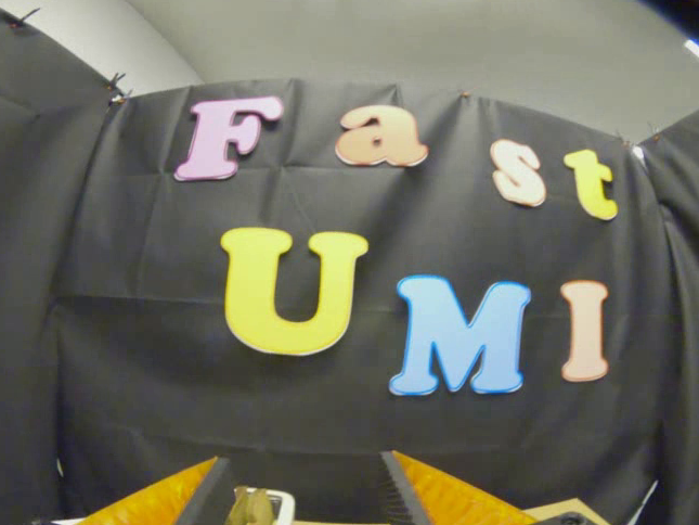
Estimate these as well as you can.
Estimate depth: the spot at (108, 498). 58.0 cm.
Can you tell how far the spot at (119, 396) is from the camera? 67.3 cm.
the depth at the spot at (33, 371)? 58.8 cm.
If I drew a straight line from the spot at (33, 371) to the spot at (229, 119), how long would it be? 99.6 cm.
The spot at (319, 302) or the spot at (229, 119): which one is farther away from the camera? The spot at (229, 119).
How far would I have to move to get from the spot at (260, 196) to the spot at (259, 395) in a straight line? 54.4 cm.
